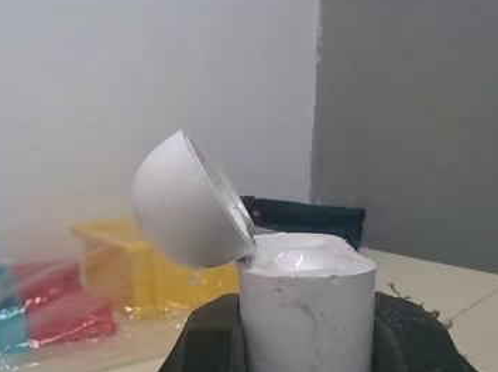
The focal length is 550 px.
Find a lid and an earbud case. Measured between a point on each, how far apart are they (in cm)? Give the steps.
Lid: at (188, 202), depth ≈ 7.8 cm
Earbud case: at (309, 334), depth ≈ 7.5 cm
Gap across the image ≈ 2.5 cm
Depth gap = 7.8 - 7.5 = 0.3 cm
Distance = √(gap across the image² + depth gap²) = √(2.5² + 0.3²) = 2.5 cm
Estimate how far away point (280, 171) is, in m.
0.914
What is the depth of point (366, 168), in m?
0.901
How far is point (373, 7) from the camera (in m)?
0.849
